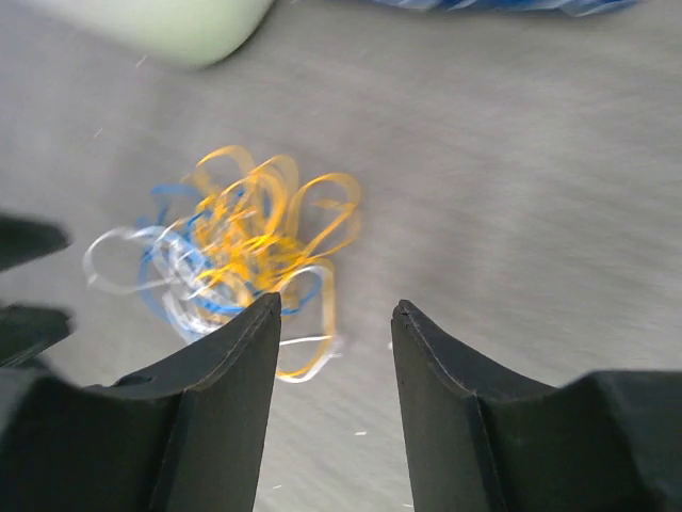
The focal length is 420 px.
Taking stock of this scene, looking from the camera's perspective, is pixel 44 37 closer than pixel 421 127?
No

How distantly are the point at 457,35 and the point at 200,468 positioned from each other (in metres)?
0.250

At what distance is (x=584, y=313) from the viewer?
8.34 inches

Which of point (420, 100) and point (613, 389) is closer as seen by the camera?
point (613, 389)

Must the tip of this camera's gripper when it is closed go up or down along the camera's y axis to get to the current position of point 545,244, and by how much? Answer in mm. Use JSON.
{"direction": "up", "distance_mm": 24}

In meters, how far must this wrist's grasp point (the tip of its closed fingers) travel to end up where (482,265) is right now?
0.116

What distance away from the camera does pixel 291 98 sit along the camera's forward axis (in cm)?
28.2

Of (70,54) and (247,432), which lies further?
(70,54)

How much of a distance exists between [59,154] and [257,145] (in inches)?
8.75

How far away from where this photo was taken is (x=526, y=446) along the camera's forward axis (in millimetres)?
49

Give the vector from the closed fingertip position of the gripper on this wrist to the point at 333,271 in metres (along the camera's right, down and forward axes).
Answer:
(-0.003, -0.008, 0.120)

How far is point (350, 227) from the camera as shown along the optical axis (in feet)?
0.868

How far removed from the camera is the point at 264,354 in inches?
4.62

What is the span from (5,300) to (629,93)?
21.27 inches

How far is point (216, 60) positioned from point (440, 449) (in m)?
0.297

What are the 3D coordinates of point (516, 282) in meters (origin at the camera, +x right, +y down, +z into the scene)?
(0.094, 0.014, 0.225)

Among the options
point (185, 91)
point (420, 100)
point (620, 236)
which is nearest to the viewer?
point (620, 236)

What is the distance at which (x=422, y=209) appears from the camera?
24.6 cm

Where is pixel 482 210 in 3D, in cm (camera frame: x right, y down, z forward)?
(7.8, -2.5, 23.2)

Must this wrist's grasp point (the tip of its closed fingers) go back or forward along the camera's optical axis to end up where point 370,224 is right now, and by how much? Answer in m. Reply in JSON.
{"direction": "forward", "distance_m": 0.110}

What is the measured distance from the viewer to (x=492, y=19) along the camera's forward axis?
0.754 feet

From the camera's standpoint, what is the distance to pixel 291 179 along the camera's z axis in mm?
282

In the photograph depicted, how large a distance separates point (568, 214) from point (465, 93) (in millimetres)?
88

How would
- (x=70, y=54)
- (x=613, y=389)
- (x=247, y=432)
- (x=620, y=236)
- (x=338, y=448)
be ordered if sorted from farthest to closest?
(x=70, y=54), (x=338, y=448), (x=620, y=236), (x=247, y=432), (x=613, y=389)

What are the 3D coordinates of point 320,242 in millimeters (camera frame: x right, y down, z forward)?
(-15, -8, 273)

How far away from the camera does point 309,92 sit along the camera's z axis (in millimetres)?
276

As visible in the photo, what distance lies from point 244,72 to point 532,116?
0.196 m
